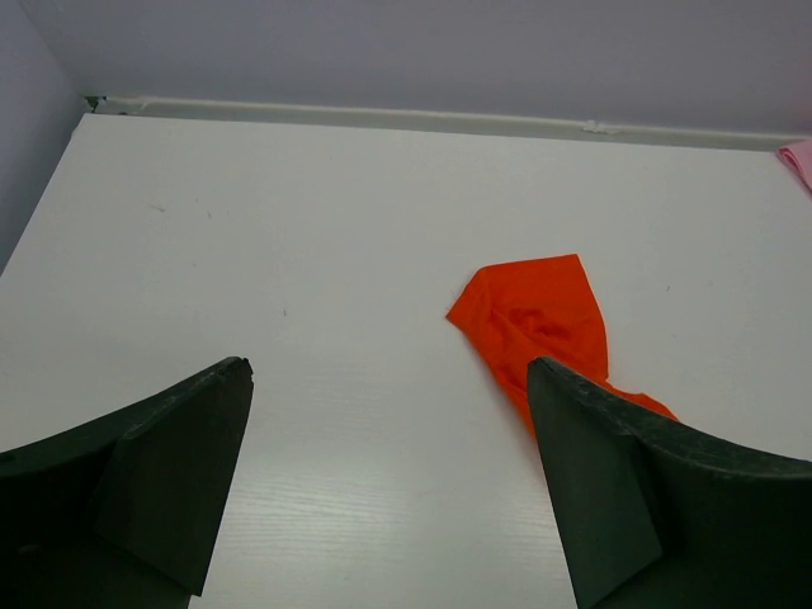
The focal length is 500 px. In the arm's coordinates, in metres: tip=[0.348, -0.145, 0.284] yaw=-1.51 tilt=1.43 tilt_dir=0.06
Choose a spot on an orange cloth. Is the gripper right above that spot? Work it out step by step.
Orange cloth: at (523, 311)
Going straight down, the gripper lands at: (392, 511)
Gap right in the image ≈ 0.114 m
Gap up in the image ≈ 0.167 m
Image right, in the arm's axes = (cos(yaw), sin(yaw)) = (cos(-1.51), sin(-1.51)) = (0.061, -0.998)
Image up, in the arm's axes = (-sin(yaw), cos(yaw)) = (0.998, 0.061)
Move = gap right * image right + gap up * image up = 0.114 * (0.061, -0.998) + 0.167 * (0.998, 0.061) = (0.174, -0.104) m
Goal = tip + move = (0.348, -0.145) + (0.174, -0.104) = (0.522, -0.249) m
Distance to move = sqrt(0.174^2 + (-0.104)^2) = 0.203 m
Lined up (within 0.02 m)? 0.203 >= 0.02, so no
